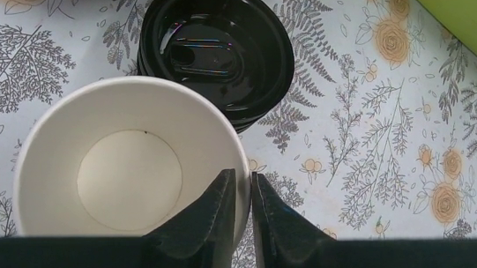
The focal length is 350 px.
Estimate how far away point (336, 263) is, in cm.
3.3
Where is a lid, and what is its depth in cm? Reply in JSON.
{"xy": [212, 38], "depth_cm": 21.4}
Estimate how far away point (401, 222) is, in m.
0.326
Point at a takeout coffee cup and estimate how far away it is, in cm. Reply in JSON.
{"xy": [122, 154], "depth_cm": 17.8}
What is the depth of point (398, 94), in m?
0.335
